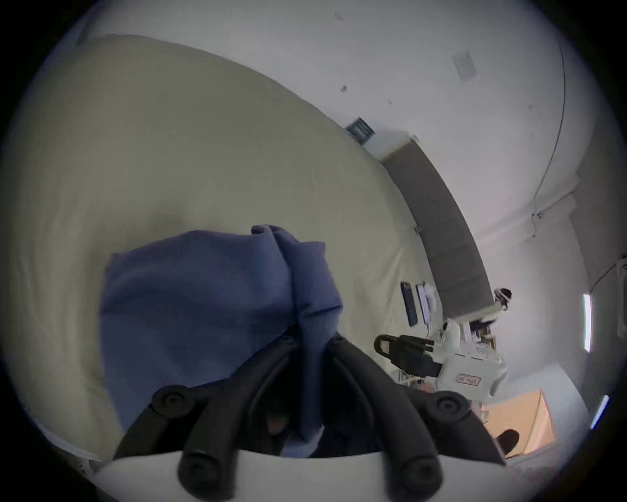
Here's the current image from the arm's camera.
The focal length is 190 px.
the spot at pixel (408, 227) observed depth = 31.9in
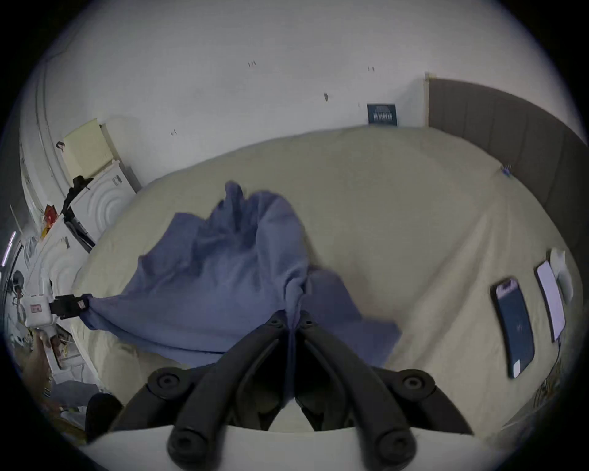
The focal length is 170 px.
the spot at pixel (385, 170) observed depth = 14.4in
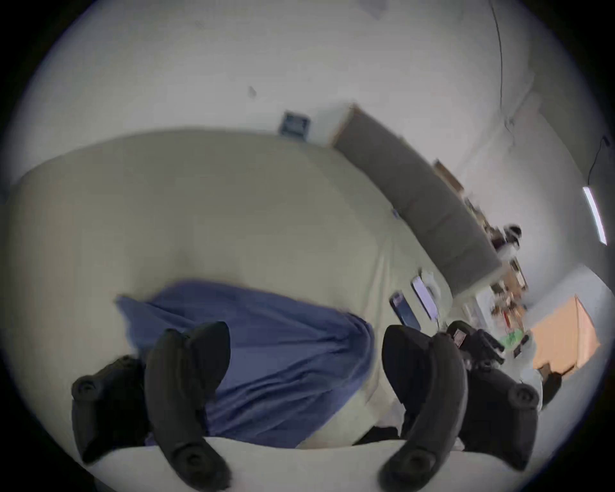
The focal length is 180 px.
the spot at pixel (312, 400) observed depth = 9.2in
